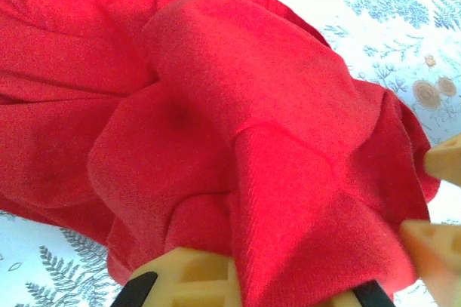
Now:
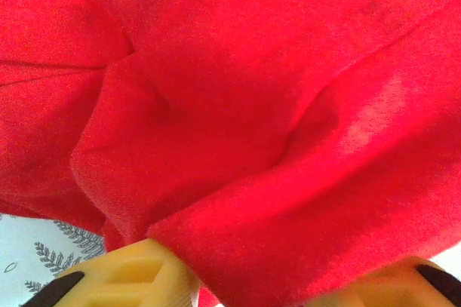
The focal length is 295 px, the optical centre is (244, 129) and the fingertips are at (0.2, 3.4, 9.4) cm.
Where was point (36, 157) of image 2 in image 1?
[55, 169]
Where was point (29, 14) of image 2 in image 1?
[68, 41]
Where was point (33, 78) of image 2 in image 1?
[62, 98]
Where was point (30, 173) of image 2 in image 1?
[48, 183]
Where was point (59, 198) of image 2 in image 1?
[69, 208]
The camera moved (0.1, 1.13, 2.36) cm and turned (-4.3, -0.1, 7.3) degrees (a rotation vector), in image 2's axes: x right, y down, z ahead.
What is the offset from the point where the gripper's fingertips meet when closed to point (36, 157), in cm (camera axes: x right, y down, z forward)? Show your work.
In image 1: (55, 169)
Lens distortion: small
Without the rotation = (55, 169) rotated by (4.3, 0.1, -7.3) degrees = (63, 170)
Parallax in x = 63 - 36 = 27 px
Pixels from centre = 63 - 244 = -181 px
Depth = (focal length * move right - pixels from centre * move ahead) / parallax = (295 * 0.1 - (-181) * 2.36) / 27 = (29.5 - (-427.16)) / 27 = 456.66 / 27 = 16.9 cm
Right of the camera ~ -12.1 cm
Down from the camera ~ 1.6 cm
From the fingertips = (right, down, depth) - fingertips = (-12.1, 1.6, 16.9) - (0.2, 3.4, 9.4) = (-12.3, -1.8, 7.5) cm
If I closed now, would that point be between the fingertips? no
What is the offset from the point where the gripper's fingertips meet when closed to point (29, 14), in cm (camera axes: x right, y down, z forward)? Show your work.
In image 1: (68, 41)
Lens distortion: small
Without the rotation = (68, 41) rotated by (4.3, 0.1, -7.3) degrees = (53, 40)
Parallax in y = 40 - 14 = 26 px
Pixels from centre = 40 - 129 = -89 px
Depth = (focal length * move down - pixels from centre * move ahead) / parallax = (295 * 1.13 - (-89) * 2.36) / 26 = (333.35 - (-210.04)) / 26 = 543.39 / 26 = 20.9 cm
Right of the camera ~ -15.5 cm
Down from the camera ~ -8.3 cm
From the fingertips = (right, down, depth) - fingertips = (-15.5, -8.3, 20.9) - (0.2, 3.4, 9.4) = (-15.7, -11.7, 11.5) cm
If I closed now, would that point be between the fingertips? no
